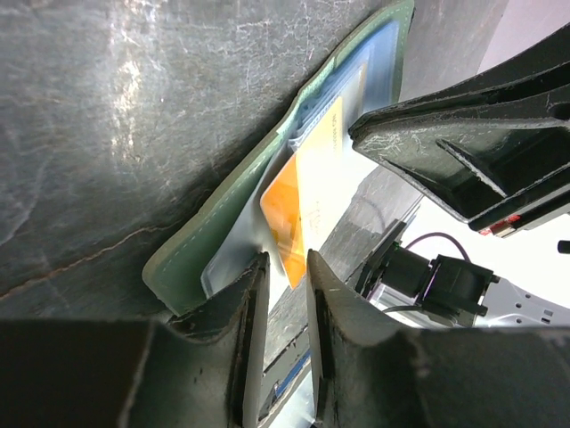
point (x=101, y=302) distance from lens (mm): 86
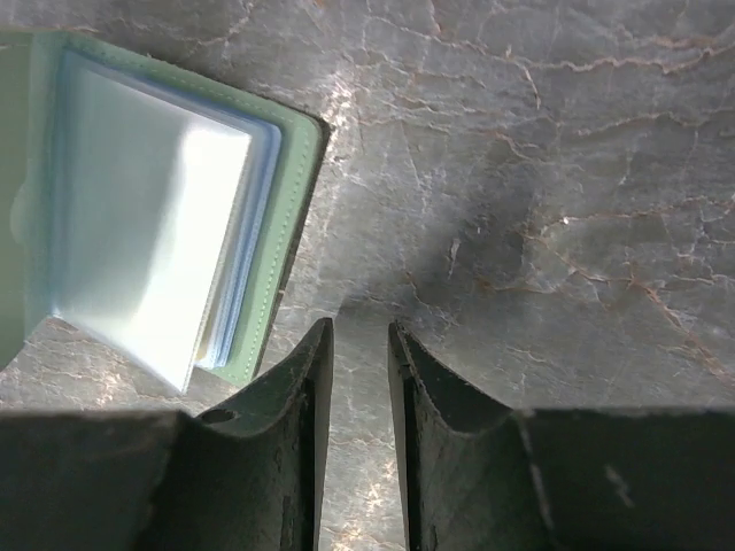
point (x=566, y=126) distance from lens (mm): 121
